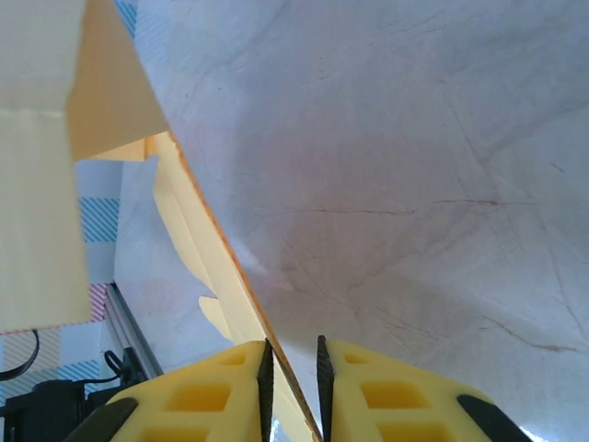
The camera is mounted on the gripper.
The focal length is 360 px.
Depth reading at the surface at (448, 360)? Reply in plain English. Estimated at 15.0 centimetres.
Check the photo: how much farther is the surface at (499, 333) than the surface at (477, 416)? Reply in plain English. Roughly 8.0 centimetres farther from the camera.
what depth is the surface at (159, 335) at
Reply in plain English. Approximately 44.7 centimetres.
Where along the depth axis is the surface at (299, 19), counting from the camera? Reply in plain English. Around 23.9 centimetres.
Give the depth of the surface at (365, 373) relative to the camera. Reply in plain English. Its depth is about 7.0 centimetres.
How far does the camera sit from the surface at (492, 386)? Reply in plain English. About 13.6 centimetres.
